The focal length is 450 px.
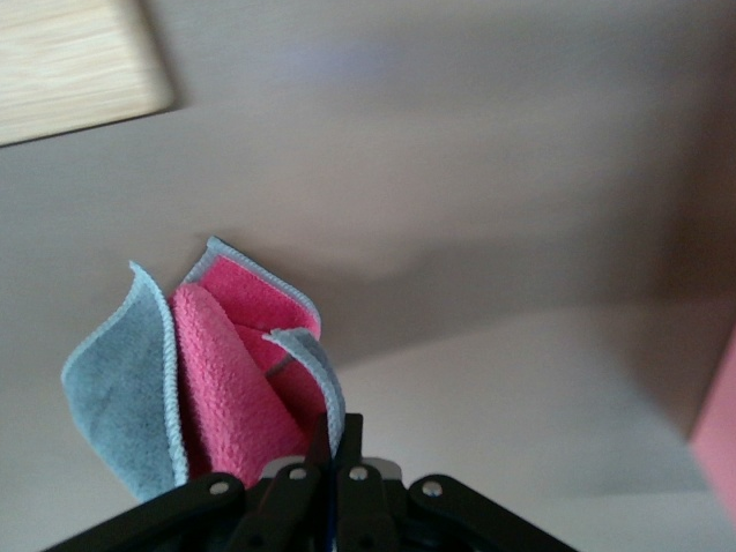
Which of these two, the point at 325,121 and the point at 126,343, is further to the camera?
the point at 126,343

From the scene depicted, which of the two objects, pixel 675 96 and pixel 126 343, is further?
pixel 126 343

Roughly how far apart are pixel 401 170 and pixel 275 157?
0.191 feet

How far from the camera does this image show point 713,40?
0.588ft

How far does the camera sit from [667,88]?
0.188 meters

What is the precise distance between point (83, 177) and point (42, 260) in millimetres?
57

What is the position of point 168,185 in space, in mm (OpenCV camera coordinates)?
(-95, -43, 212)

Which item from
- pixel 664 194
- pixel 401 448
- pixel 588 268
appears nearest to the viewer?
pixel 664 194

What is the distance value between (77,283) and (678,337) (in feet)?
1.103

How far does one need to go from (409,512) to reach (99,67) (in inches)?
7.77

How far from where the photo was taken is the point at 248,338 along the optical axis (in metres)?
0.214

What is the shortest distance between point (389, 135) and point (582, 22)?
0.088 m

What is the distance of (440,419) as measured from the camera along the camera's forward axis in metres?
0.287

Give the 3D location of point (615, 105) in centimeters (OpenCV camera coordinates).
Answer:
(10.7, -7.4, 19.2)

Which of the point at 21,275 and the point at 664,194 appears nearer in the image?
the point at 664,194

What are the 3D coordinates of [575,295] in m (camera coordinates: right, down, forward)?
(0.112, 0.010, 0.239)

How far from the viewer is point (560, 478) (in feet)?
1.035

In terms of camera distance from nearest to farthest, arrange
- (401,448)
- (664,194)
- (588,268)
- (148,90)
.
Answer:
(148,90), (664,194), (588,268), (401,448)

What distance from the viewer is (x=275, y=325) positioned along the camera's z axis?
0.232 metres

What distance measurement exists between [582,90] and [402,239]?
10.3 cm

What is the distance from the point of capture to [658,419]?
0.935ft

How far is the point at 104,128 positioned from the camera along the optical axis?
200 mm

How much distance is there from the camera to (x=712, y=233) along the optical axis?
22.1 cm
